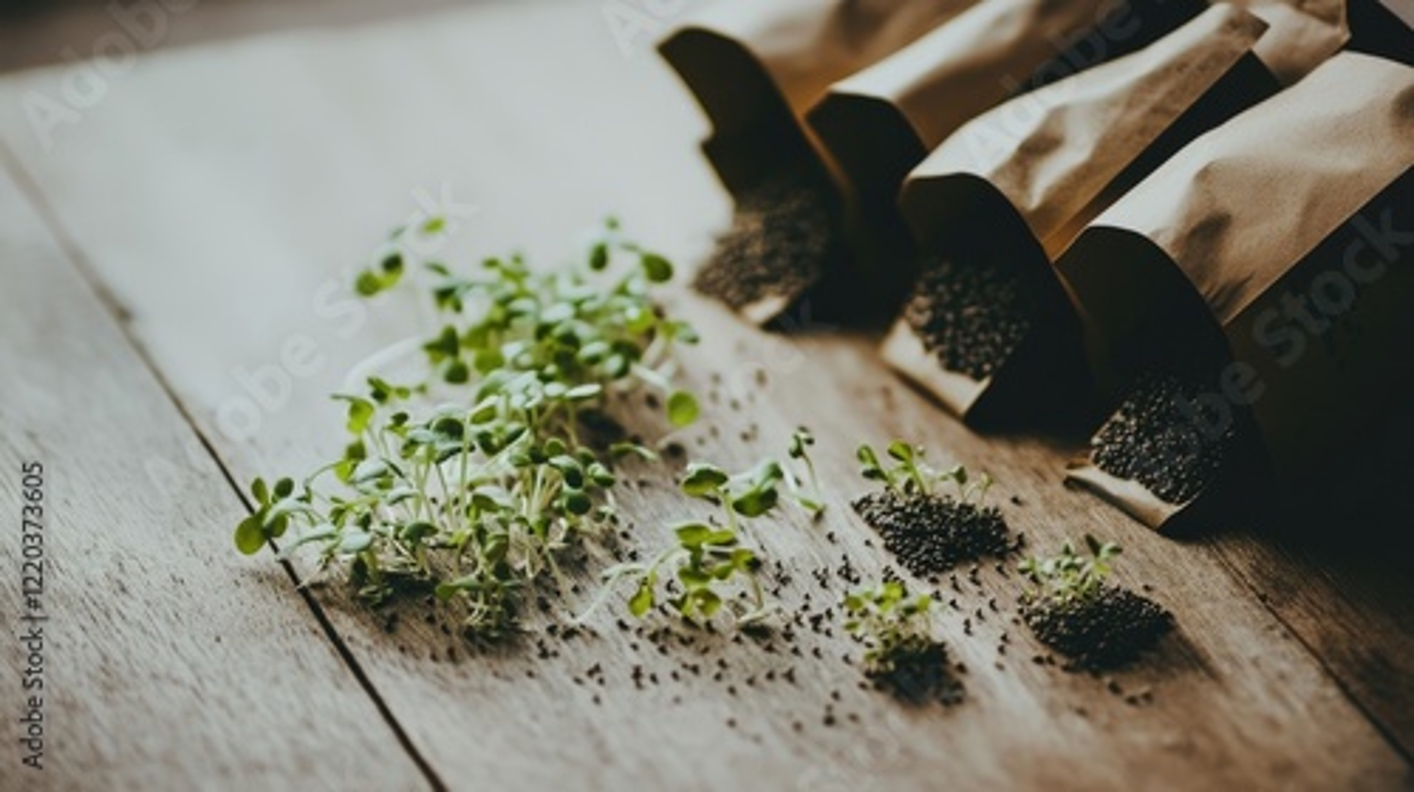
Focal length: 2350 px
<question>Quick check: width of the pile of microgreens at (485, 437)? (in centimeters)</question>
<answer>about 11.2 centimetres</answer>
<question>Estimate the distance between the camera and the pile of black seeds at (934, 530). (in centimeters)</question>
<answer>about 58.9 centimetres</answer>
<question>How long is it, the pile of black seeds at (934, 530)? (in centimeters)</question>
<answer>about 3.9 centimetres</answer>
